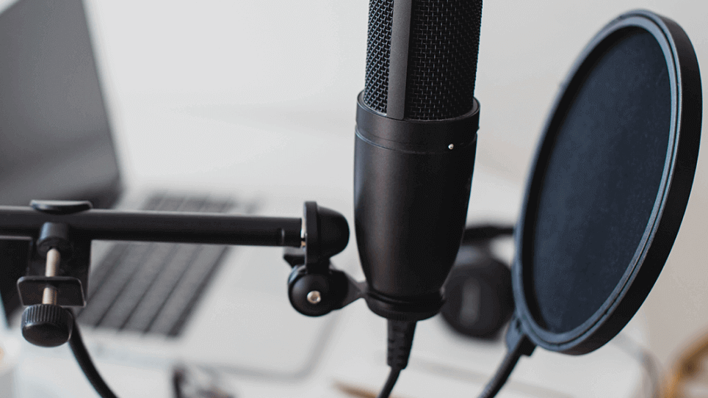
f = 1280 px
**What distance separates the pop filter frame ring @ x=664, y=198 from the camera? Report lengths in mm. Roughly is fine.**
Roughly 515 mm.

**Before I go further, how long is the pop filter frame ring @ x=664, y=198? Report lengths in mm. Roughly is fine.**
Roughly 144 mm.

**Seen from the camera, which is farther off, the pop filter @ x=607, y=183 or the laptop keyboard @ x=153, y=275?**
The laptop keyboard.

